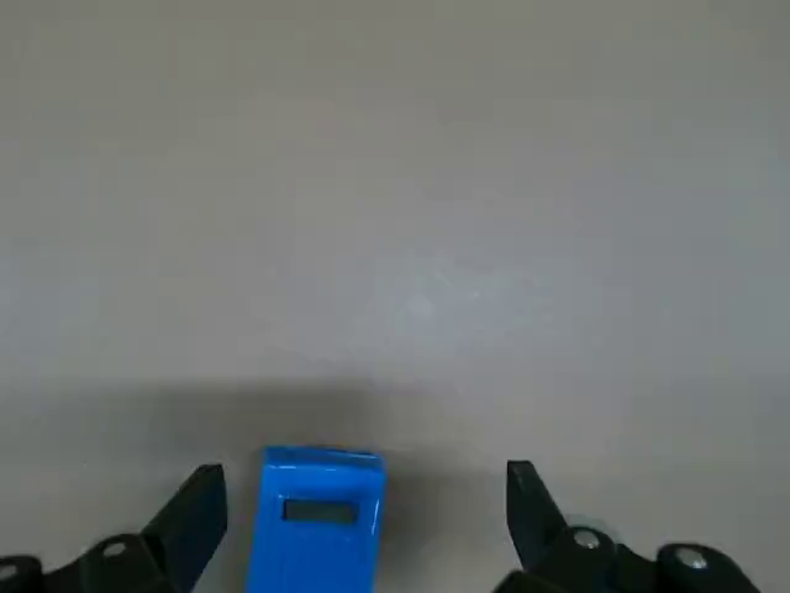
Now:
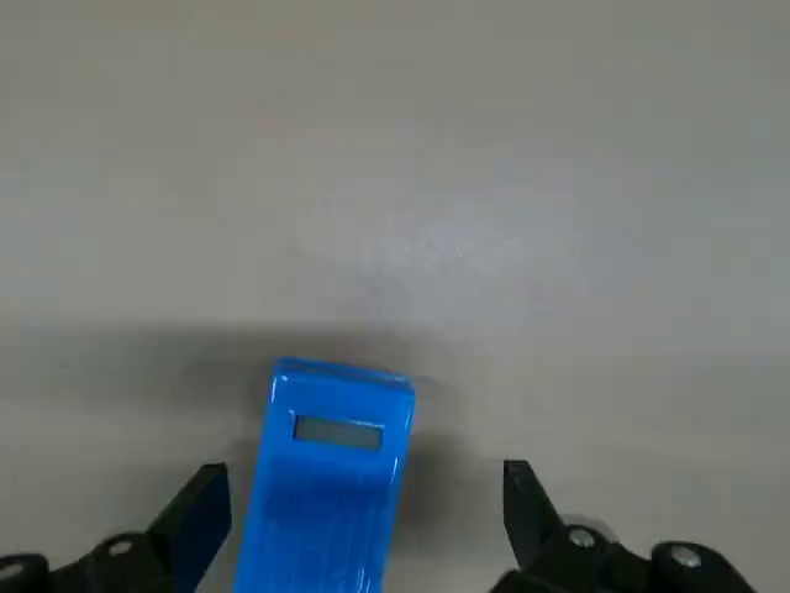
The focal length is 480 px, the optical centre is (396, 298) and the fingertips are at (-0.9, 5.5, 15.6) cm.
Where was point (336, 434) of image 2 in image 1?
[319, 511]
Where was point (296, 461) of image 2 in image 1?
[285, 536]
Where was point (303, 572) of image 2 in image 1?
out of view
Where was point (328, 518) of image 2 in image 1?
[312, 578]
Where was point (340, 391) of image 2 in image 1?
[320, 474]
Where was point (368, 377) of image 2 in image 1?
[344, 460]
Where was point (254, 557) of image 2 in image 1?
out of view
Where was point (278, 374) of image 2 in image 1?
[267, 464]
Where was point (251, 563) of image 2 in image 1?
out of view
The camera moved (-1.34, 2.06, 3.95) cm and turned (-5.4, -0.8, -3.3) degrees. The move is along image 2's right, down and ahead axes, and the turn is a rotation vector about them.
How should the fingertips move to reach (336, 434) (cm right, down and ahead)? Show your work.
Match in image 1: (319, 511)
Lens distortion: small, but there's too little parallax to triangulate reliably
Depth: about 17.1 cm
Right of the camera = (x - centre x) * depth / focal length = (336 - 396) * 17.1 / 480 = -2.1 cm
Down from the camera = (y - centre y) * depth / focal length = (434 - 298) * 17.1 / 480 = 4.8 cm
From the fingertips = (right, down, depth) - fingertips = (-2.1, 4.8, 17.1) - (-0.9, 5.5, 15.6) = (-1.2, -0.7, 1.5) cm
Between the fingers? no
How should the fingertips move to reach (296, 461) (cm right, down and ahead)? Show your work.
Match in image 1: (285, 536)
Lens distortion: small, but there's too little parallax to triangulate reliably
Depth: about 16.7 cm
Right of the camera = (x - centre x) * depth / focal length = (296 - 396) * 16.7 / 480 = -3.5 cm
Down from the camera = (y - centre y) * depth / focal length = (461 - 298) * 16.7 / 480 = 5.7 cm
From the fingertips = (right, down, depth) - fingertips = (-3.5, 5.7, 16.7) - (-0.9, 5.5, 15.6) = (-2.6, 0.2, 1.1) cm
Between the fingers? maybe
